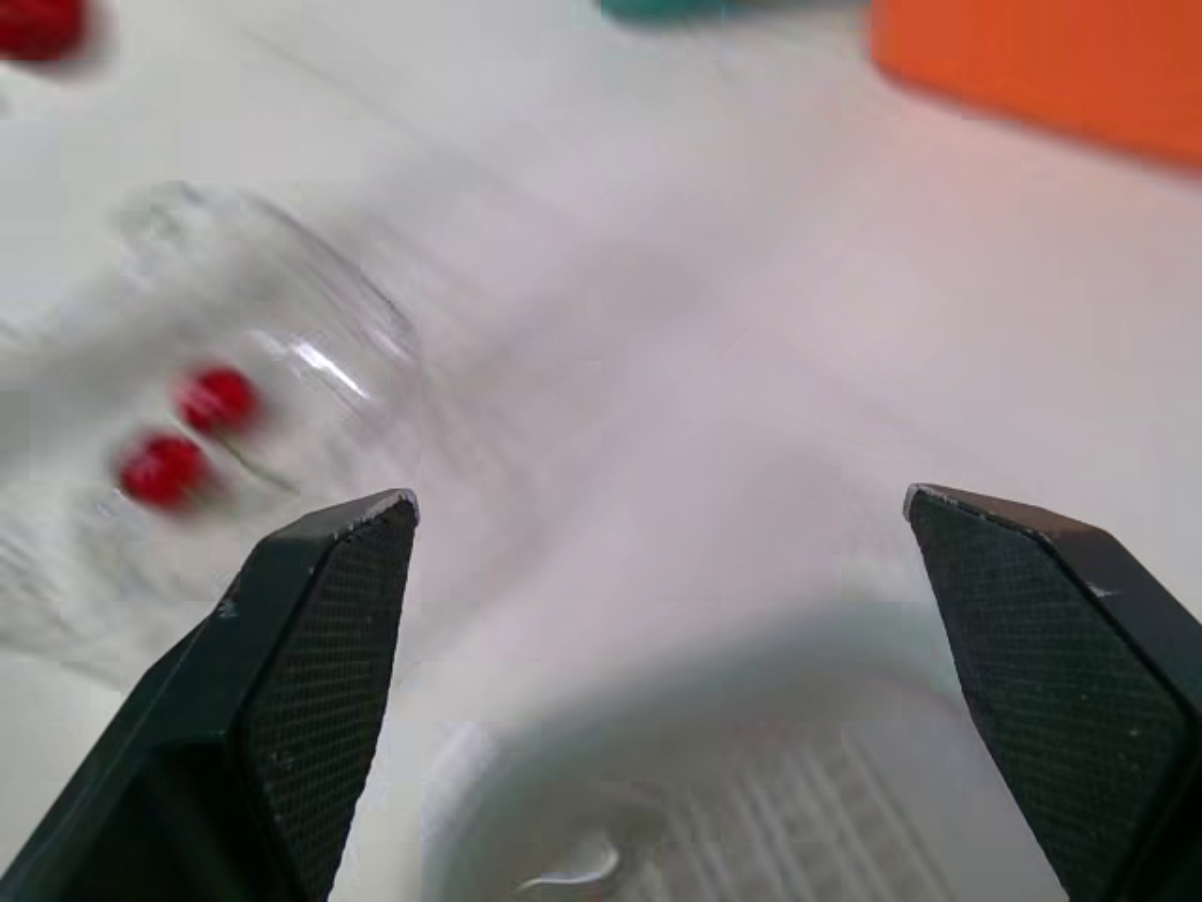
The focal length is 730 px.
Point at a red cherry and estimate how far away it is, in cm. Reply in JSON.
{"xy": [164, 470], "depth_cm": 28.4}
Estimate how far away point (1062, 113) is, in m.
0.361
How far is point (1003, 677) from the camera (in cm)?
7.9
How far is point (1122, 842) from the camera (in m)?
0.062
